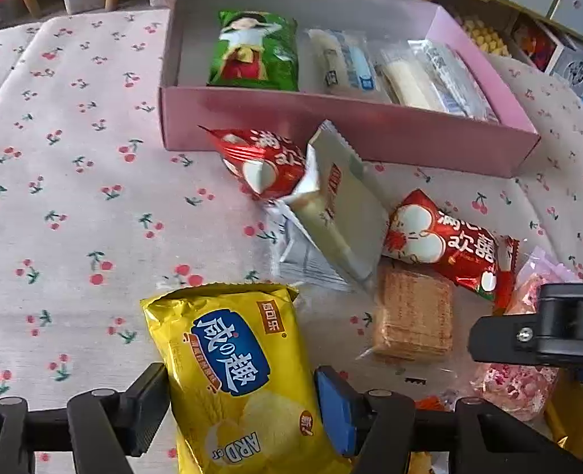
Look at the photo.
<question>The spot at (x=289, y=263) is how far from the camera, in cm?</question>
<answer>19 centimetres.</answer>
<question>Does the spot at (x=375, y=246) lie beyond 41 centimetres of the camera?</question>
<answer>Nope.</answer>
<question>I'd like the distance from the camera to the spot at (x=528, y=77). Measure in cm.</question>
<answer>39 centimetres.</answer>
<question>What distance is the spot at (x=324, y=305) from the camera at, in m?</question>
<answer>0.19 metres.</answer>
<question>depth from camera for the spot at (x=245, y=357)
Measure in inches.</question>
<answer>5 inches.</answer>
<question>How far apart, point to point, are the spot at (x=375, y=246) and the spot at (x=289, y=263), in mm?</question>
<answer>39 millimetres.</answer>
